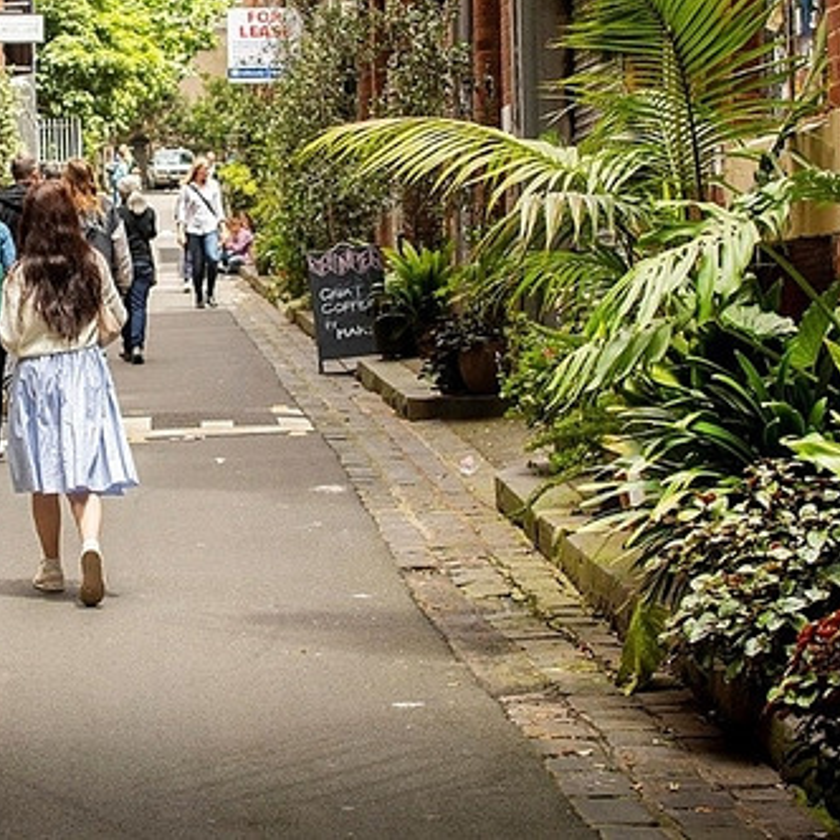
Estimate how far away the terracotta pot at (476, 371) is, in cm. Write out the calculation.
Edge pixels: (478, 341), (478, 395)
Physical span: about 36.0 cm
Apparent span = 395 - 341 = 54 px
Focal length: about 2510 px
Depth = focal length * physical span / apparent span = 2510 * 36.0 / 54 = 1673.3 cm
